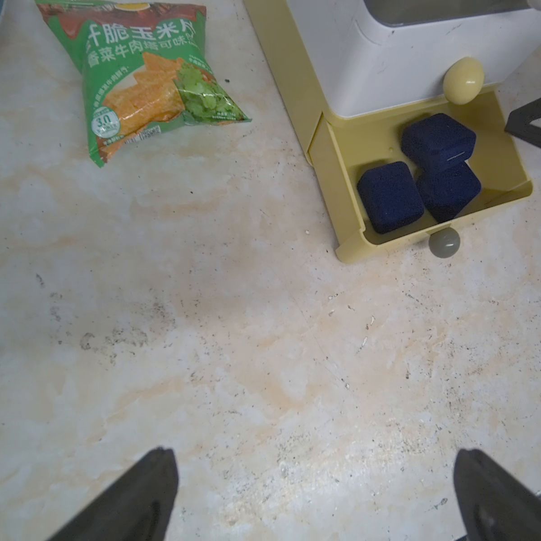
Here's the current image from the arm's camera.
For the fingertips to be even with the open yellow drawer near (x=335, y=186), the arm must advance 0.21 meters.
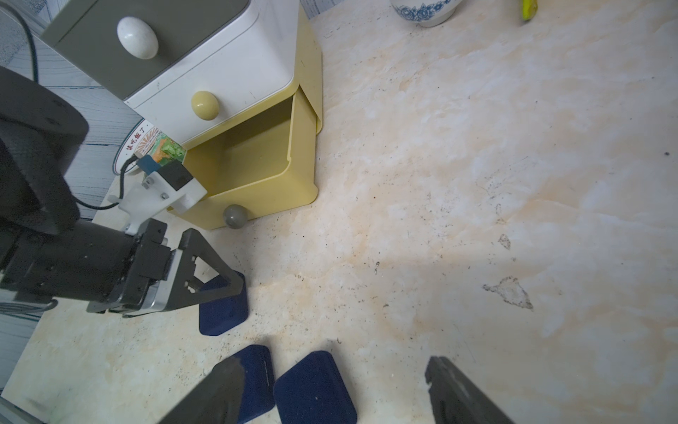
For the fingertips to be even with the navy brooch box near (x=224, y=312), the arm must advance 0.12 meters.
